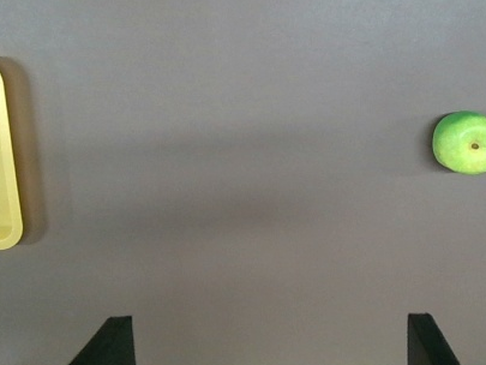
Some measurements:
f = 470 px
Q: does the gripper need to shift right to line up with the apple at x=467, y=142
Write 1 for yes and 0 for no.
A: 1
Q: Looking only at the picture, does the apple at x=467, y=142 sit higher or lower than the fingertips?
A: higher
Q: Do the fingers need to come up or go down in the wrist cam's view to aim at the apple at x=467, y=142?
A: up
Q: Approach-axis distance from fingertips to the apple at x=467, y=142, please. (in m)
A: 0.390
